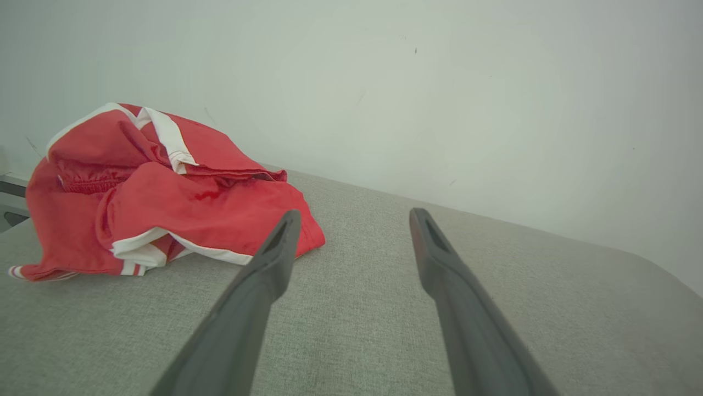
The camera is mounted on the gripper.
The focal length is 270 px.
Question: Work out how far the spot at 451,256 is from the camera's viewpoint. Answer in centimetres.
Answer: 8.2

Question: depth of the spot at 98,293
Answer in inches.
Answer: 7.9

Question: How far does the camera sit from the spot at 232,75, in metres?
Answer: 0.532

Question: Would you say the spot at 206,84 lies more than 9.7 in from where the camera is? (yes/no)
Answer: Yes.

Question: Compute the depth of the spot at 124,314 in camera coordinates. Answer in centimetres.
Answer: 19.1

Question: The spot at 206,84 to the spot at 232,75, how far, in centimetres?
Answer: 6.0

